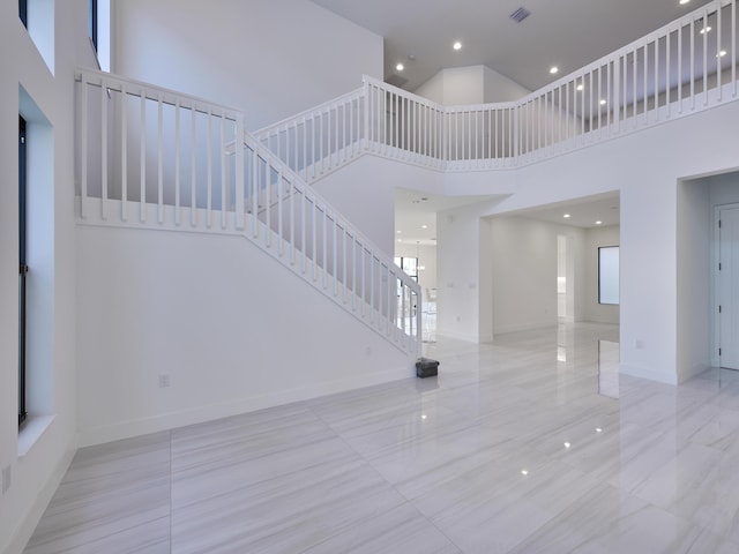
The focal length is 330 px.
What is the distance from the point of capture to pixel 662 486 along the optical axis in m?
1.97

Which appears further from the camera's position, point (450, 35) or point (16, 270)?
point (450, 35)

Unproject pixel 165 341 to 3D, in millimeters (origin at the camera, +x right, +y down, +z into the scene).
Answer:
(-1656, 521, 2695)

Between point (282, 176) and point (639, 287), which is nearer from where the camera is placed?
point (282, 176)

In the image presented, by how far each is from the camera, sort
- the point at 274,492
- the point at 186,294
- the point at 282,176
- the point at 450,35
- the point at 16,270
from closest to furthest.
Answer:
the point at 16,270 < the point at 274,492 < the point at 186,294 < the point at 282,176 < the point at 450,35

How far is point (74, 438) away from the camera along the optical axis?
236cm

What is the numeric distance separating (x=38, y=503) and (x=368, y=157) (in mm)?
4771

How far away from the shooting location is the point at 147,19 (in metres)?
4.43

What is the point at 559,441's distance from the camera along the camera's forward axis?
2533mm

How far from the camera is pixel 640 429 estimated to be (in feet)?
8.91

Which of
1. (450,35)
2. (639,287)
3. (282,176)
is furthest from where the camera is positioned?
(450,35)

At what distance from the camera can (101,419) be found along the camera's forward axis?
2480 millimetres

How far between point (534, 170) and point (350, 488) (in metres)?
5.34

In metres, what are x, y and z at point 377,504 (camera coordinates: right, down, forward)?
(0.04, 1.25, 1.82)

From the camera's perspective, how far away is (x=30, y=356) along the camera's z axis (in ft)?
6.23

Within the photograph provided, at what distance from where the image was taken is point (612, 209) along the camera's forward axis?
6.64 metres

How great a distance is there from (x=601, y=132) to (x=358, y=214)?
348cm

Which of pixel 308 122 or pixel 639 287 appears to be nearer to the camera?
pixel 639 287

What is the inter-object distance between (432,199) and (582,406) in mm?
4156

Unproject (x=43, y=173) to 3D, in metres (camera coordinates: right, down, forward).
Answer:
(-1.89, -0.60, 1.92)

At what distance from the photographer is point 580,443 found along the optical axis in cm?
249

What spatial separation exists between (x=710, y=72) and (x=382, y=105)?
717 cm

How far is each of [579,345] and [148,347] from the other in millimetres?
6611
